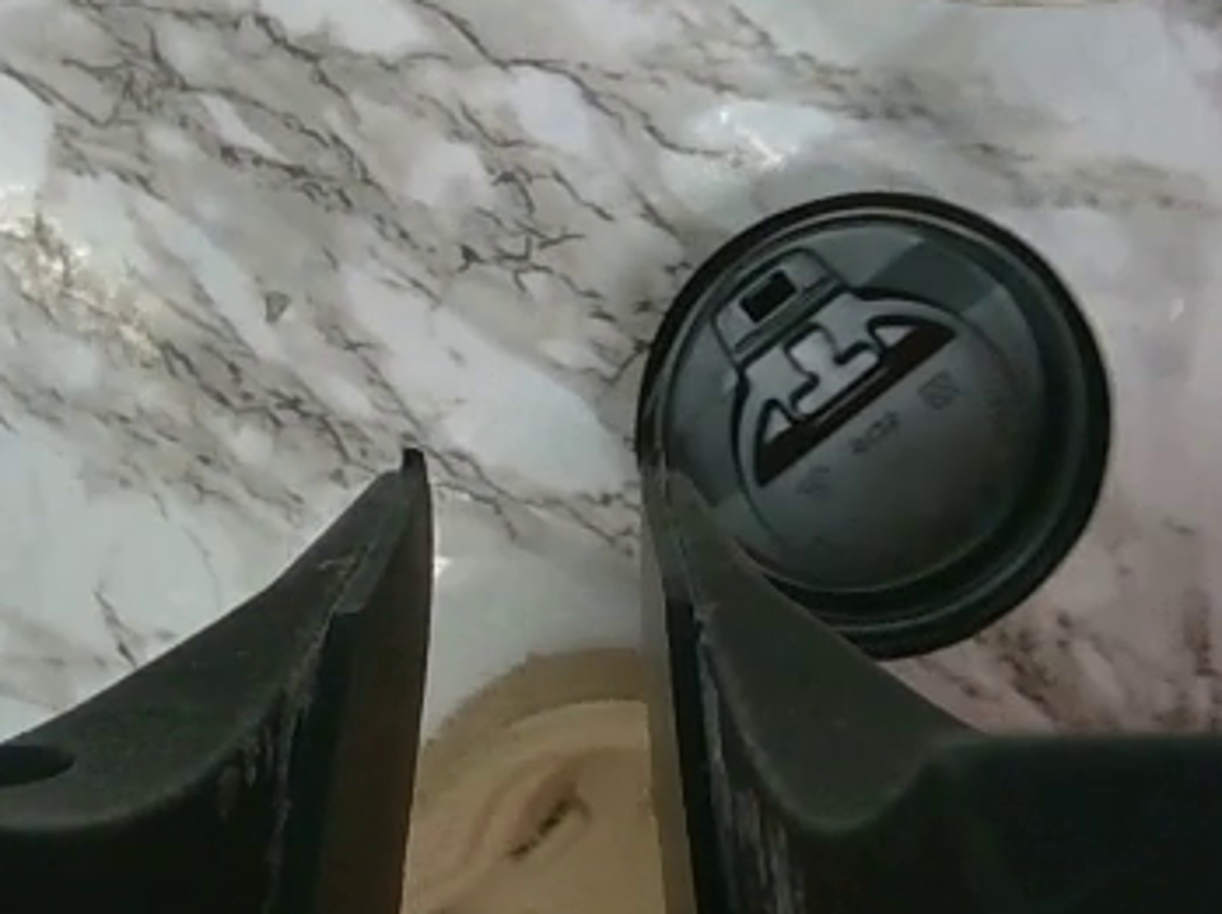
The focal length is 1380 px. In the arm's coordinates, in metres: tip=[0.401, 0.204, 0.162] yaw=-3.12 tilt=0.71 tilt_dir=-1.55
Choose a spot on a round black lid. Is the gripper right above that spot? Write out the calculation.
Round black lid: at (873, 418)
Spot straight below the gripper: (563, 301)
Gap right in the picture ≈ 0.064 m
Gap up in the picture ≈ -0.022 m
Picture right, in the arm's axes = (cos(yaw), sin(yaw)) = (cos(-3.12), sin(-3.12)) = (-1.000, -0.022)
Picture up, in the arm's axes = (-sin(yaw), cos(yaw)) = (0.022, -1.000)
Move = gap right × picture right + gap up × picture up = 0.064 × (-1.000, -0.022) + (-0.022) × (0.022, -1.000) = (-0.064, 0.021) m
Goal = tip + move = (0.401, 0.204) + (-0.064, 0.021) = (0.337, 0.225) m
Length of the move = √((-0.064)² + 0.021²) = 0.067 m
Lined up (within 0.02 m)? 0.067 ≥ 0.02, so no
